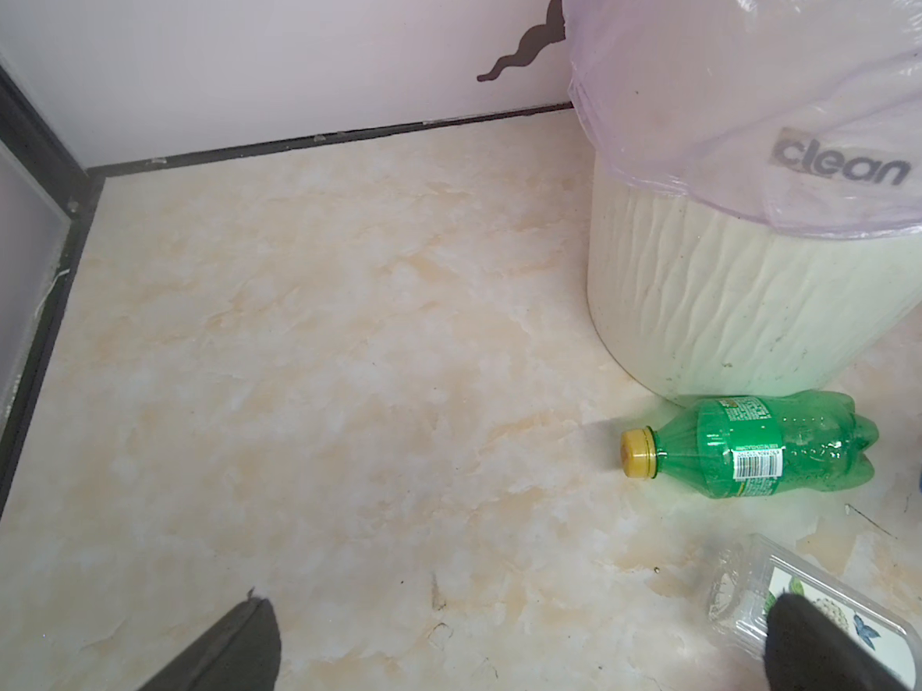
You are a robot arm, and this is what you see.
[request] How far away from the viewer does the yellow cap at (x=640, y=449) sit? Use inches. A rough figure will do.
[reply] ~13 in
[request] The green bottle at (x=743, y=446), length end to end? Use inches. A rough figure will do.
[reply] ~7 in
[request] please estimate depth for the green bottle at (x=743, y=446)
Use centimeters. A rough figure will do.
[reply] ~33 cm
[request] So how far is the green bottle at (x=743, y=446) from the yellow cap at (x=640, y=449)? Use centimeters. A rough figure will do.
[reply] ~6 cm
